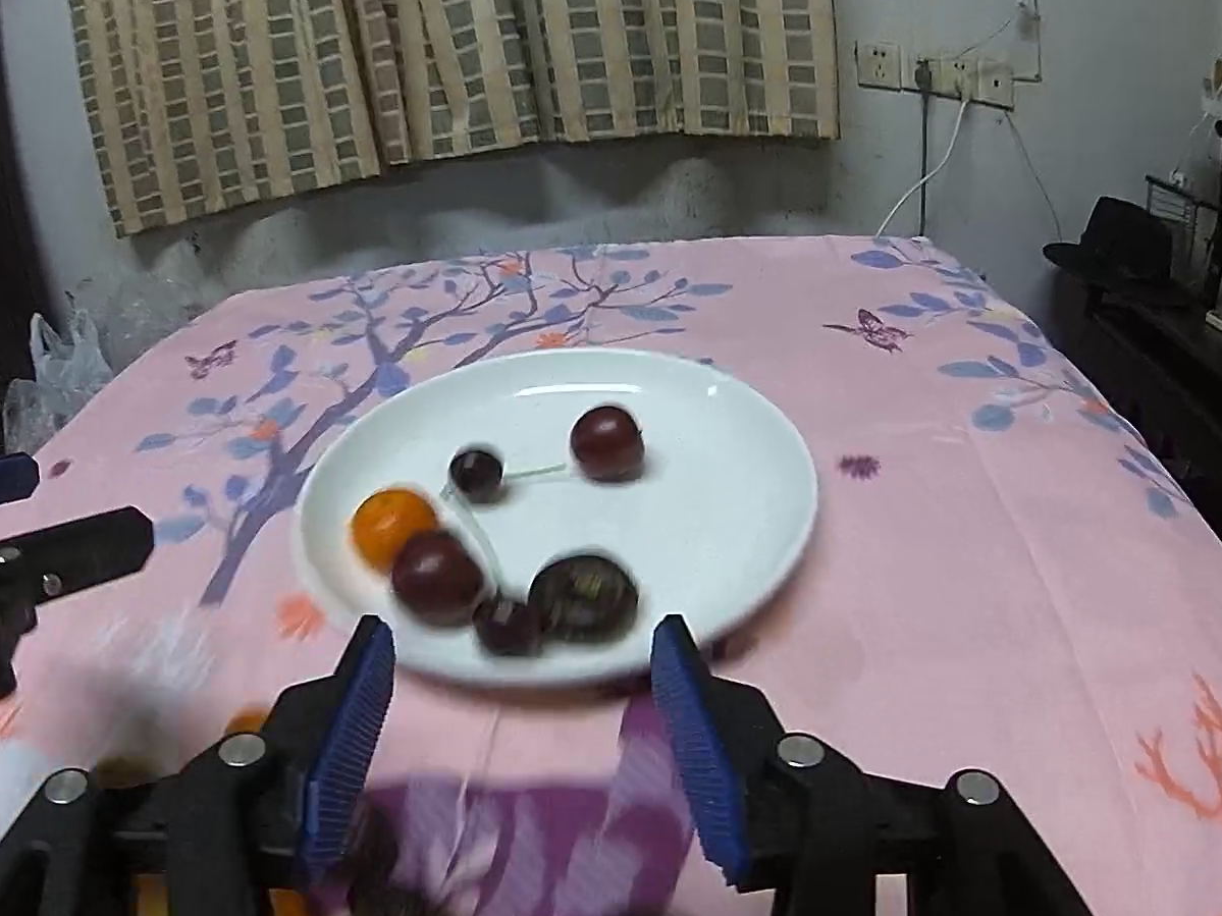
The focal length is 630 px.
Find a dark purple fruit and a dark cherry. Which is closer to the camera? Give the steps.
Dark purple fruit: pixel (585, 598), depth: about 24.1 cm
Dark cherry: pixel (608, 446), depth: about 31.5 cm
Compare the depths: 24.1 < 31.5
Closer: dark purple fruit
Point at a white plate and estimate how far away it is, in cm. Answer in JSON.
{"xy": [715, 520], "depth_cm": 29.6}
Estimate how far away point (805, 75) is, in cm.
74.9
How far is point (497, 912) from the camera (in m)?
0.166
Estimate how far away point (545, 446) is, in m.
0.369
